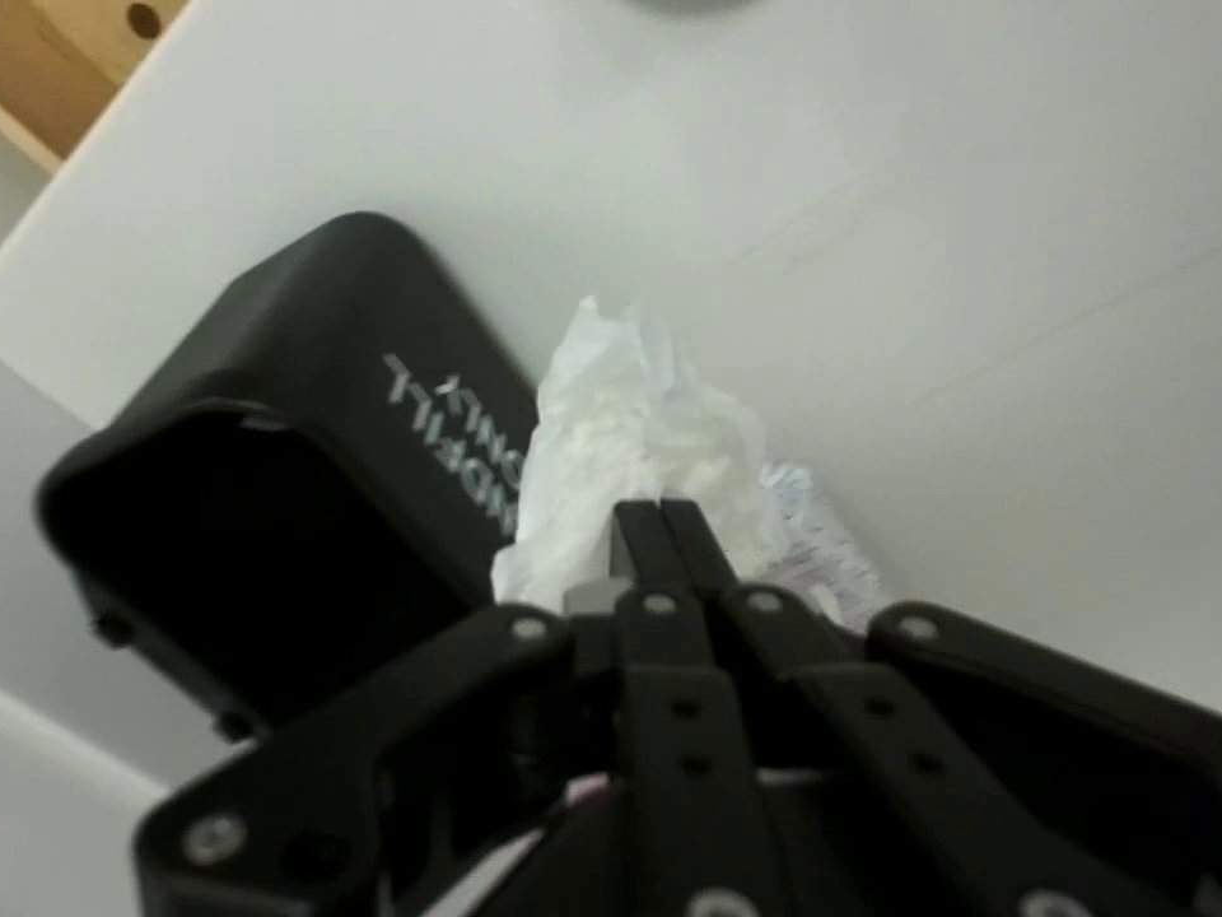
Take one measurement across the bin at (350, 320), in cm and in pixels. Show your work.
Physical size ≈ 20.4 cm
Opposite edges: (101, 636), (497, 339)
Size in the image = √((497 - 101)² + (636 - 339)²) = 495 px
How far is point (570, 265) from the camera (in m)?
0.405
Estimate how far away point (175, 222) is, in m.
0.422
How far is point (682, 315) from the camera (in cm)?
41.2
